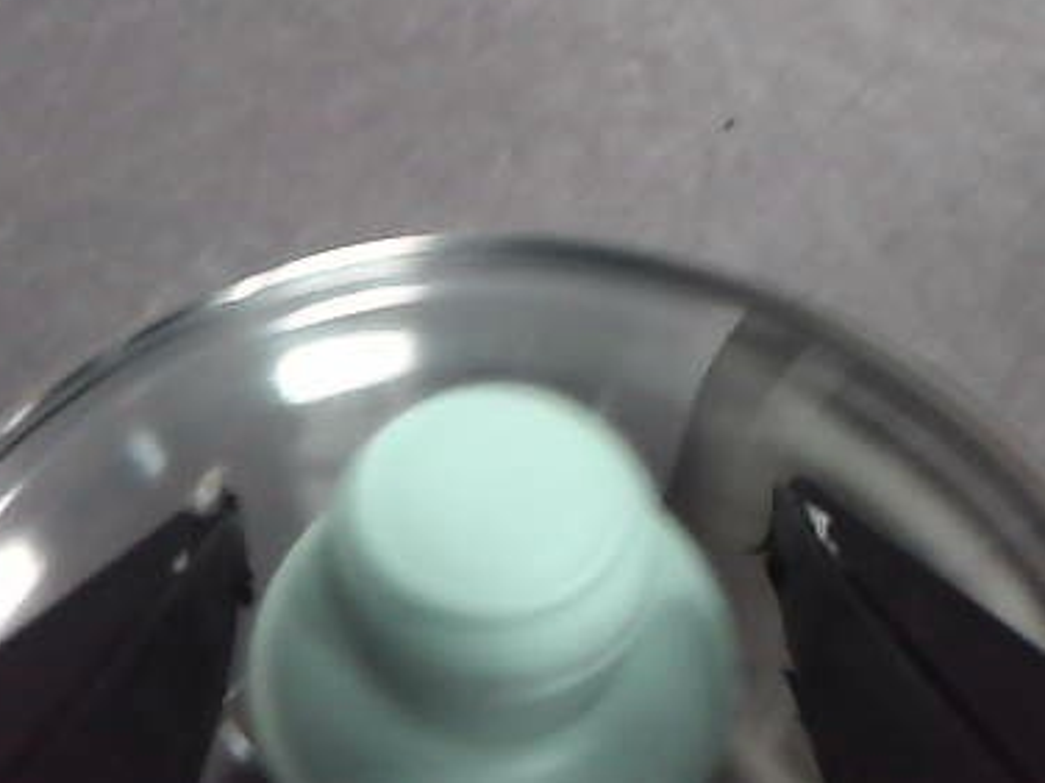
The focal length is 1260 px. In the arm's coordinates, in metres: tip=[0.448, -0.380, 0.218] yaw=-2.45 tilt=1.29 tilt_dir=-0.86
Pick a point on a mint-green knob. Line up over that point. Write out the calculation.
Mint-green knob: pixel (496, 623)
Where the gripper would land: (520, 526)
Gap right in the picture ≈ -0.002 m
Gap up in the picture ≈ -0.015 m
Picture right, in the arm's axes = (cos(yaw), sin(yaw)) = (cos(-2.45), sin(-2.45)) = (-0.770, -0.638)
Picture up, in the arm's axes = (-sin(yaw), cos(yaw)) = (0.638, -0.770)
Move = gap right × picture right + gap up × picture up = -0.002 × (-0.770, -0.638) + (-0.015) × (0.638, -0.770) = (-0.008, 0.013) m
Goal = tip + move = (0.448, -0.380) + (-0.008, 0.013) = (0.440, -0.367) m
Length of the move = √((-0.008)² + 0.013²) = 0.015 m
Already lined up (within 0.02 m)? 0.015 < 0.02, so yes
